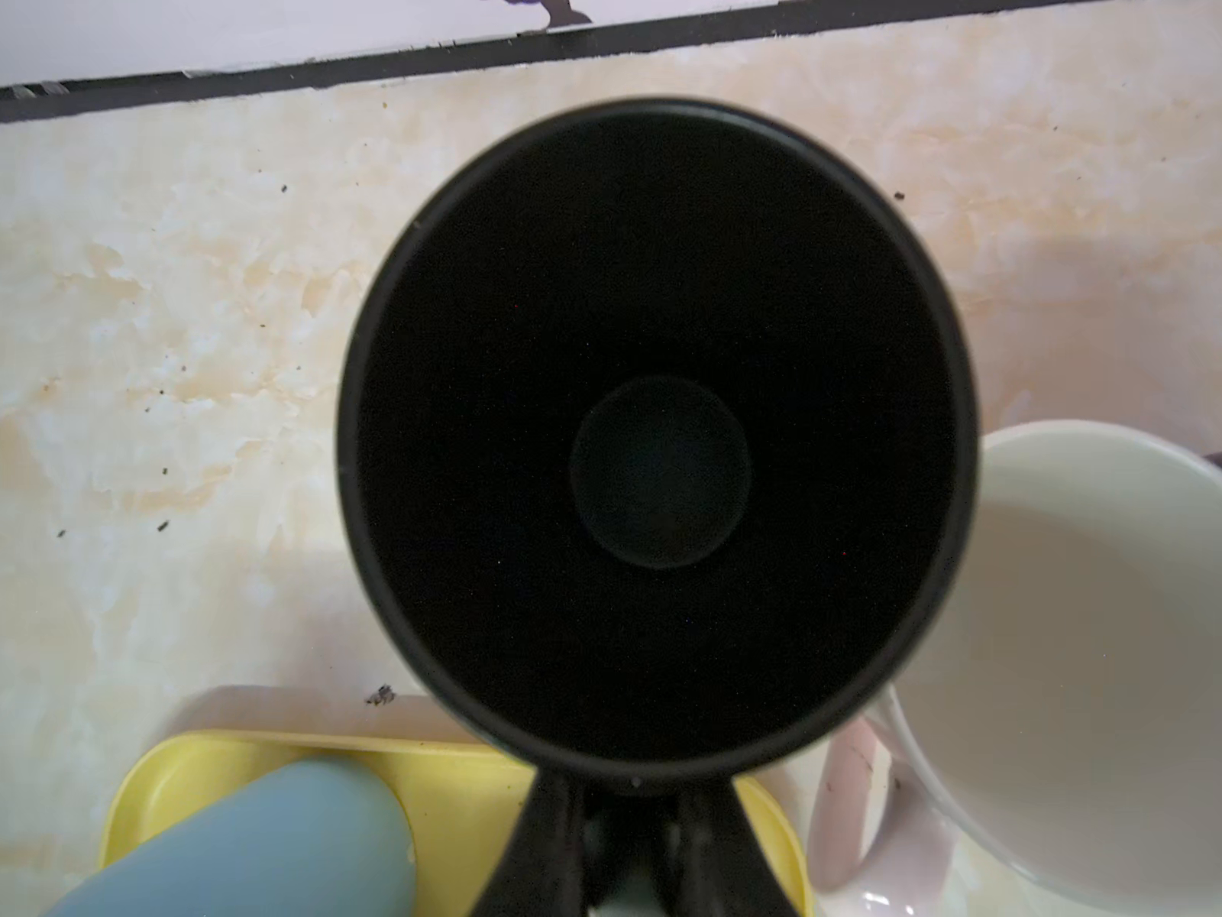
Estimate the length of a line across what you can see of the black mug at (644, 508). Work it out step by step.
Real size ≈ 8.5 cm
Edge pixels: (343, 508), (971, 508)
Size in pixels = 971 - 343 = 628 px
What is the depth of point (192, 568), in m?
0.236
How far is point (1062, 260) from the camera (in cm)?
21.4
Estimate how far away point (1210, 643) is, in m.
0.107
